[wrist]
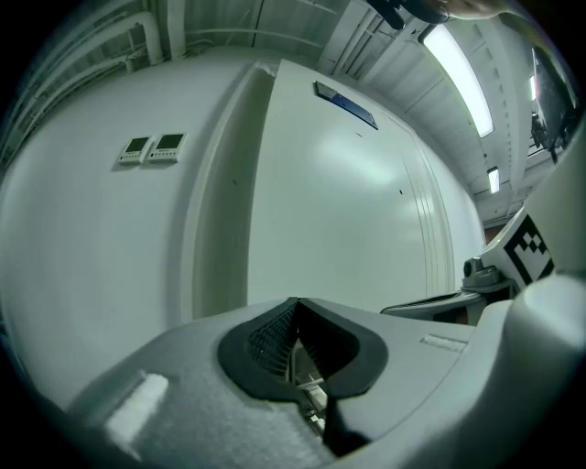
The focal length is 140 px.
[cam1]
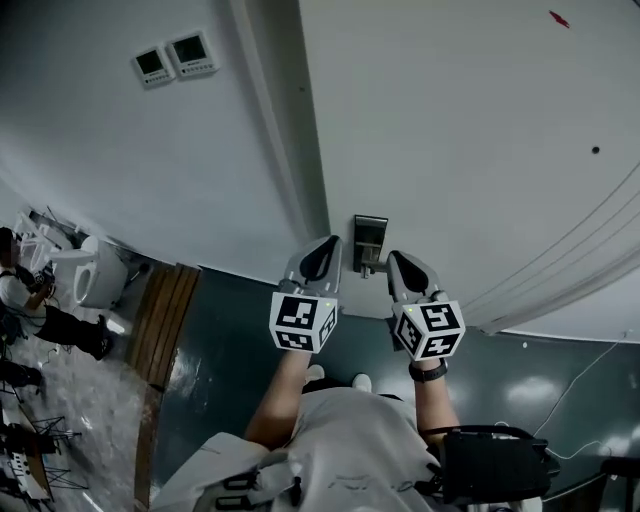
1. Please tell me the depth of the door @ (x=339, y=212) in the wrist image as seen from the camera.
Approximately 231 mm.
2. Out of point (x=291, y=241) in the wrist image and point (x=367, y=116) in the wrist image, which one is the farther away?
Point (x=367, y=116) in the wrist image.
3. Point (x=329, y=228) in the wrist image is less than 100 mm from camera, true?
No.
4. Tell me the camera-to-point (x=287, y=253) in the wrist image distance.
Approximately 187 mm.
